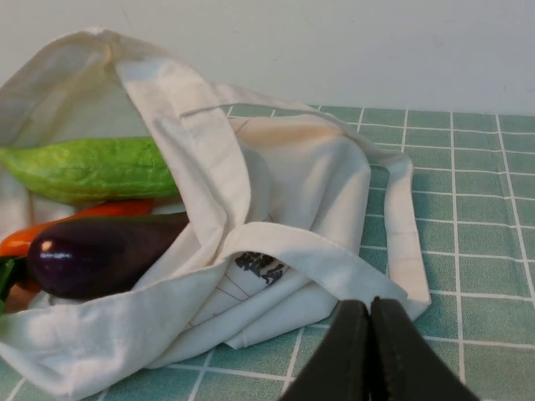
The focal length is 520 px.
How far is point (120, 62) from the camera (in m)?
0.327
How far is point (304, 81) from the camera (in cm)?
54.1
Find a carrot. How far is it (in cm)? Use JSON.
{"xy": [125, 207], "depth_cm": 35.1}
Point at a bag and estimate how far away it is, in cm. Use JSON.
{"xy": [256, 272], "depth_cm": 28.7}
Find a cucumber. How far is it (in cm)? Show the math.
Position in the image: (95, 169)
Edge pixels: (84, 139), (89, 201)
Apparent span = √((89 − 84)² + (201 − 139)²) = 62 px
True span ≈ 4.0 cm
Distance = focal length × true span ÷ apparent span = 520 × 4.0 ÷ 62 = 33.5 cm
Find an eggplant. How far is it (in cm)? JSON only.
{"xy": [92, 253], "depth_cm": 27.8}
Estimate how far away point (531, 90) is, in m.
0.512
